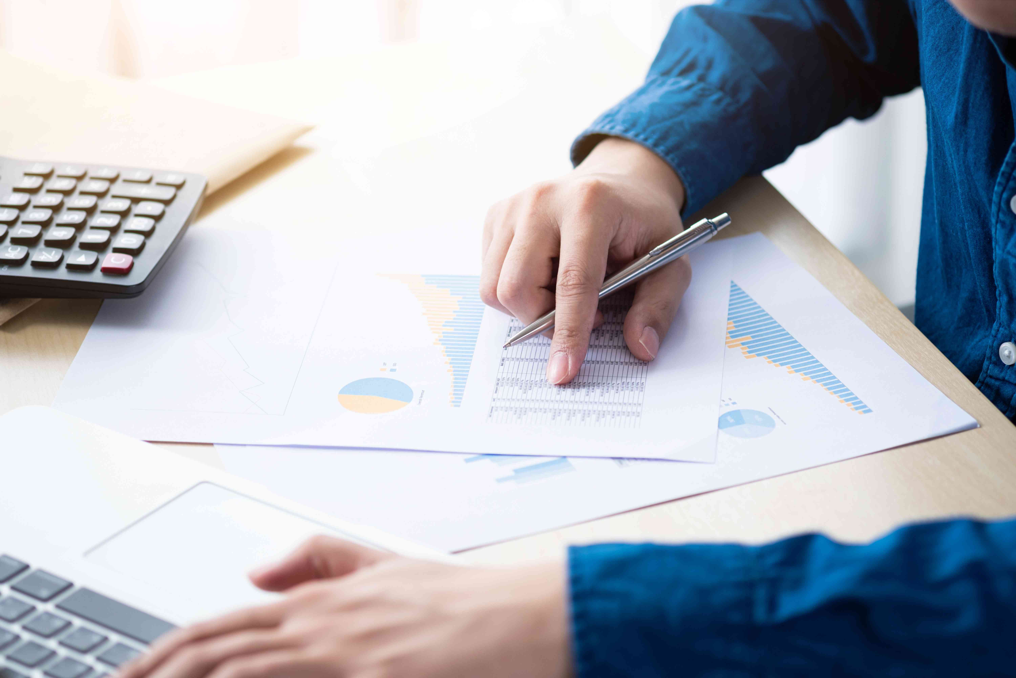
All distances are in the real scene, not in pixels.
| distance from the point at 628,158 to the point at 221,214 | 235 mm |
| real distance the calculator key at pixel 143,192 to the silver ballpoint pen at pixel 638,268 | 274 mm |
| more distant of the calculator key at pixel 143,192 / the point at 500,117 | the point at 500,117 |
